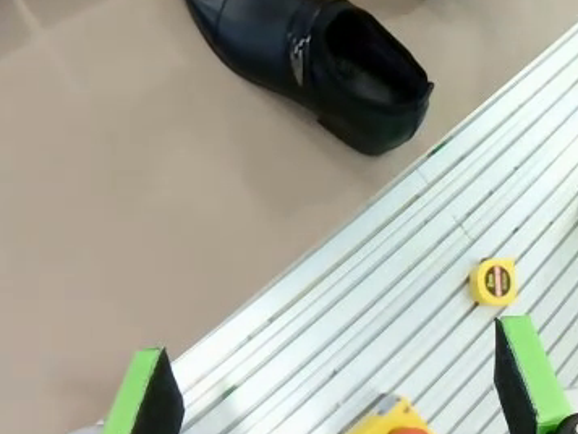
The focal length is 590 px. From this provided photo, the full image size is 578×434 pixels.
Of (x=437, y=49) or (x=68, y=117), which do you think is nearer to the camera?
(x=68, y=117)

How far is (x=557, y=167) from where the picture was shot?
0.78m

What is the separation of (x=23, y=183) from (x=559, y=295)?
26.23 inches

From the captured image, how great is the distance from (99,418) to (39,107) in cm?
26.9

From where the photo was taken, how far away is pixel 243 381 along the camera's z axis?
2.025 feet

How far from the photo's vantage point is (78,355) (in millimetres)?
451

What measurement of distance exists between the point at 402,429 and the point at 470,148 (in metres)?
0.38

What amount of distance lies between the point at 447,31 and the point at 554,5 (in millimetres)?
188

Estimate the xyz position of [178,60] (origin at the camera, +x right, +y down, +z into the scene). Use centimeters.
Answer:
(-10.3, -14.3, 52.5)

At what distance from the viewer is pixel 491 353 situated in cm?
69.7

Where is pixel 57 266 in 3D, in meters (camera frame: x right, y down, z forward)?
(-0.192, 0.042, 0.462)

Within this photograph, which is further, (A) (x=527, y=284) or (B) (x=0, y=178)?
(A) (x=527, y=284)

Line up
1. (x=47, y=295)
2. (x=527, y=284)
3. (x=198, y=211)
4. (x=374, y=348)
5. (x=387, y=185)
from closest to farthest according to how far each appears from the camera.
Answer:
(x=47, y=295) < (x=198, y=211) < (x=387, y=185) < (x=374, y=348) < (x=527, y=284)

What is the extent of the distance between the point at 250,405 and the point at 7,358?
0.27 meters

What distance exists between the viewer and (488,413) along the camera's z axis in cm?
67.9

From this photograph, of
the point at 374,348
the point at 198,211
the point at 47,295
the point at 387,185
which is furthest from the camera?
the point at 374,348

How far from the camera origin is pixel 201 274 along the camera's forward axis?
49.2cm

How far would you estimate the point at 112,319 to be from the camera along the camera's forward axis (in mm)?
465

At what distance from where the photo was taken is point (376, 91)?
508 millimetres

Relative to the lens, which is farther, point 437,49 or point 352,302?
point 352,302

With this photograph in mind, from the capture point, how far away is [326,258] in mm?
668

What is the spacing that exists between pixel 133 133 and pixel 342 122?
0.18m

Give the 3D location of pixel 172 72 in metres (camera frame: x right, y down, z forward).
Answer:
(-0.108, -0.131, 0.521)
